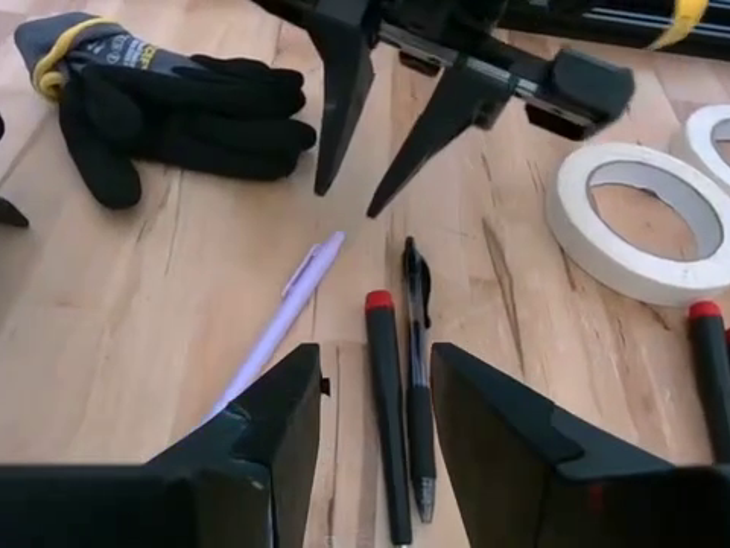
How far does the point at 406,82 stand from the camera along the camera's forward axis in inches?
14.46

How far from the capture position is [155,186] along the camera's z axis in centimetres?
27.6

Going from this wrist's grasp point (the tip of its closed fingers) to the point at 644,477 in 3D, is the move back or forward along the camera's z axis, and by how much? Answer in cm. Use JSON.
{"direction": "back", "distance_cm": 6.4}

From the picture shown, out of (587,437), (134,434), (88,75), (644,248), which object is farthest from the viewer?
(644,248)

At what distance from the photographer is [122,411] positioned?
0.661 feet

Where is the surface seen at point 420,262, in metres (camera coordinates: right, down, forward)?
(0.029, -0.006, 0.263)

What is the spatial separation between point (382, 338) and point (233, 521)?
0.606 ft

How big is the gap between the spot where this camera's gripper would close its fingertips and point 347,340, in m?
0.129

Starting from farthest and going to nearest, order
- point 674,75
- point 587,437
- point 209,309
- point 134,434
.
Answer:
point 674,75
point 209,309
point 134,434
point 587,437

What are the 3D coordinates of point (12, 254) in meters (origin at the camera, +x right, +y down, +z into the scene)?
(-0.177, -0.010, 0.237)

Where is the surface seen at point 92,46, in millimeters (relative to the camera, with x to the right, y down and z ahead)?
(-163, -135, 284)

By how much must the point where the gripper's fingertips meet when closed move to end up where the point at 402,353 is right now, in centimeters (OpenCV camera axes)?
(1.3, 1.8, 12.6)

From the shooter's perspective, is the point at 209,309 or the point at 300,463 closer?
the point at 300,463

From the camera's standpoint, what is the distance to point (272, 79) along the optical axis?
0.294 m

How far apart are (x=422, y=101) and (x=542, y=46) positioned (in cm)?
14.3

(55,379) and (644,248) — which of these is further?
(644,248)

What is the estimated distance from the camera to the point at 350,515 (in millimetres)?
192

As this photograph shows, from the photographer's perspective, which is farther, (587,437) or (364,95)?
(364,95)

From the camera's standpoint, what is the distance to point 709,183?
0.315 metres

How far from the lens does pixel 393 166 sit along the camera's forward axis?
22.8cm

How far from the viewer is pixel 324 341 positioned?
0.235 metres

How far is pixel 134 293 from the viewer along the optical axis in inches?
9.26

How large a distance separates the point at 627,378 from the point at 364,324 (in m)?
0.132

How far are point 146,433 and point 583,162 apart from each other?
0.937ft

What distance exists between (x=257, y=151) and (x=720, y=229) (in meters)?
0.271

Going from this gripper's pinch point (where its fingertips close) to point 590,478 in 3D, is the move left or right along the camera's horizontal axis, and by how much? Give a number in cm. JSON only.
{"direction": "right", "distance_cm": 2.0}

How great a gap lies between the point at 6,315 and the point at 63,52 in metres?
0.155
